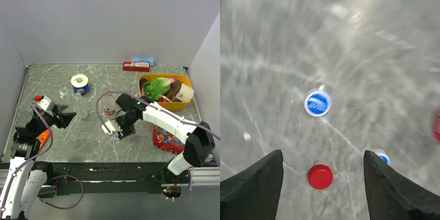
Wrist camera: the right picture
Is the red cap located at (320, 175) beyond where the jaws end up after a 4.7 centimeters advance along their pointing direction?
Answer:
Yes.
How far sideways must you move the gripper to be aligned with the red cap located at (320, 175)?
Answer:
Left 0.8 centimeters.
